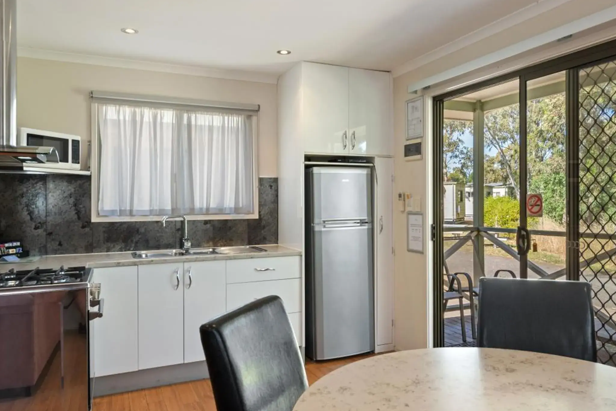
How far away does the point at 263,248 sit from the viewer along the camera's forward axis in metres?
4.06

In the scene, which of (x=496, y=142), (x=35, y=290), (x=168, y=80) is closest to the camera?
(x=35, y=290)

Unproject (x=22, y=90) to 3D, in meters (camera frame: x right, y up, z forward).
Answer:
(-2.11, 0.85, 3.62)

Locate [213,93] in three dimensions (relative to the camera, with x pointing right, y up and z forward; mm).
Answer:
(-818, 972, 4143)

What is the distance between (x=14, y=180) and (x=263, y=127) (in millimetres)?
1962

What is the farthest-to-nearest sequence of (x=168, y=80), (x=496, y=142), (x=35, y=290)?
(x=168, y=80)
(x=496, y=142)
(x=35, y=290)

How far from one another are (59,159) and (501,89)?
3.12 meters

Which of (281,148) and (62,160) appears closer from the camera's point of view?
(62,160)

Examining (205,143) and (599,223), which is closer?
(599,223)

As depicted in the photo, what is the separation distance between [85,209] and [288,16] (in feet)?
7.13

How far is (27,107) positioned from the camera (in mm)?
3632

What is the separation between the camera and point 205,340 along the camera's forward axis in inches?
46.9

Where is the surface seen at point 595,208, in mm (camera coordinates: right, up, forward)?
(1583, -19, 2481)

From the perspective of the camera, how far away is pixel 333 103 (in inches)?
154

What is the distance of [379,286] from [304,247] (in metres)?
0.76

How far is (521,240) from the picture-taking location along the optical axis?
9.60 feet

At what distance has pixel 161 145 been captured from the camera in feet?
12.9

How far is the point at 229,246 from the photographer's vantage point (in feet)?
13.7

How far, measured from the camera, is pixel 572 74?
8.52ft

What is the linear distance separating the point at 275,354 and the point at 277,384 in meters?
0.08

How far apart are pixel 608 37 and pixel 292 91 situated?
93.8 inches

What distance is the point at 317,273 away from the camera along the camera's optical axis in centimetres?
385

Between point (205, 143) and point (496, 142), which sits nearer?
point (496, 142)
